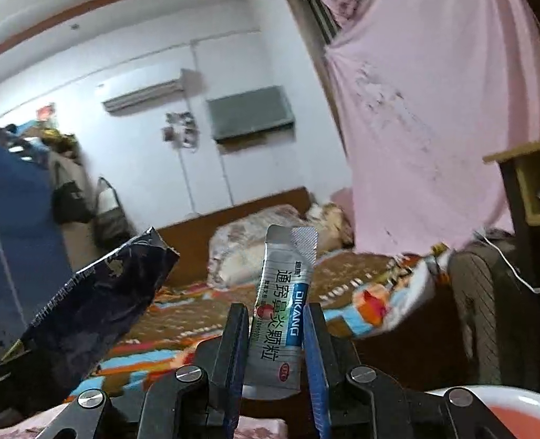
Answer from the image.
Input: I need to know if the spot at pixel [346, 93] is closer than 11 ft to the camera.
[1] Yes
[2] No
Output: 1
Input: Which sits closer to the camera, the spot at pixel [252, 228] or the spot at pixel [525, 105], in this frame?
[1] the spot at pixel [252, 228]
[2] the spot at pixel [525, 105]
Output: 2
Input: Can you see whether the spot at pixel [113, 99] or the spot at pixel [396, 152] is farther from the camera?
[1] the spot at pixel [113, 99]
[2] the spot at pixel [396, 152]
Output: 1
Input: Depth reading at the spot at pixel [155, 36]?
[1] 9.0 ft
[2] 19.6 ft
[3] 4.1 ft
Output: 1
